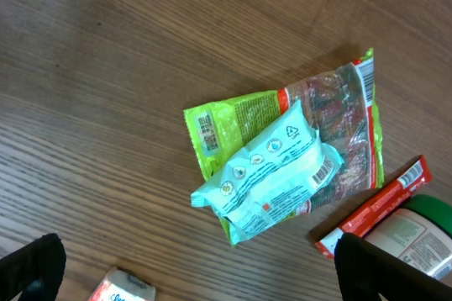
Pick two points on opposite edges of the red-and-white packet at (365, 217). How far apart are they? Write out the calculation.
Actual size ≈ 15.1 cm
Opposite edges: (323, 253), (427, 166)
Size in pixels = √((427 − 323)² + (253 − 166)²) = 136 px
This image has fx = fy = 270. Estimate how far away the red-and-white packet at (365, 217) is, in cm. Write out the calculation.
Depth = focal length × actual size / size in pixels = 270 × 15.1 / 136 = 30.0 cm
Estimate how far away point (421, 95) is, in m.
0.278
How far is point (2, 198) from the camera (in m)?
0.232
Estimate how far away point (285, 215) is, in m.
0.244
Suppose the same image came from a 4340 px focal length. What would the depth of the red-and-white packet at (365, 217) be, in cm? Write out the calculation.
Depth = focal length × actual size / size in pixels = 4340 × 15.1 / 136 = 481.9 cm
